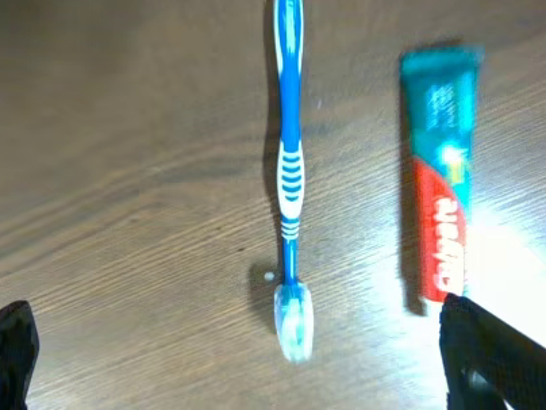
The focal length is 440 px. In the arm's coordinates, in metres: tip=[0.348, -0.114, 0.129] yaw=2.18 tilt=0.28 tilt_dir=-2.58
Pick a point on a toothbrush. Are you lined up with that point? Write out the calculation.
Toothbrush: at (293, 303)
Going straight down, the gripper lands at: (219, 192)
Gap right in the picture ≈ 0.037 m
Gap up in the picture ≈ -0.052 m
Picture right, in the arm's axes = (cos(yaw), sin(yaw)) = (cos(2.18), sin(2.18)) = (-0.572, 0.820)
Picture up, in the arm's axes = (-sin(yaw), cos(yaw)) = (-0.820, -0.572)
Move = gap right · picture right + gap up · picture up = 0.037 · (-0.572, 0.820) + (-0.052) · (-0.820, -0.572) = (0.021, 0.060) m
New position = tip + move = (0.348, -0.114) + (0.021, 0.060) = (0.369, -0.054) m
Length of the move = √(0.021² + 0.060²) = 0.064 m
Lined up (within 0.02 m)? 0.064 ≥ 0.02, so no
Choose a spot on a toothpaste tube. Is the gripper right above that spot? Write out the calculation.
Toothpaste tube: at (437, 69)
Going straight down, the gripper lands at: (219, 192)
Gap right in the picture ≈ 0.106 m
Gap up in the picture ≈ 0.064 m
Picture right, in the arm's axes = (cos(yaw), sin(yaw)) = (cos(2.18), sin(2.18)) = (-0.572, 0.820)
Picture up, in the arm's axes = (-sin(yaw), cos(yaw)) = (-0.820, -0.572)
Move = gap right · picture right + gap up · picture up = 0.106 · (-0.572, 0.820) + 0.064 · (-0.820, -0.572) = (-0.113, 0.050) m
New position = tip + move = (0.348, -0.114) + (-0.113, 0.050) = (0.235, -0.064) m
Length of the move = √((-0.113)² + 0.050²) = 0.124 m
Lined up (within 0.02 m)? 0.124 ≥ 0.02, so no
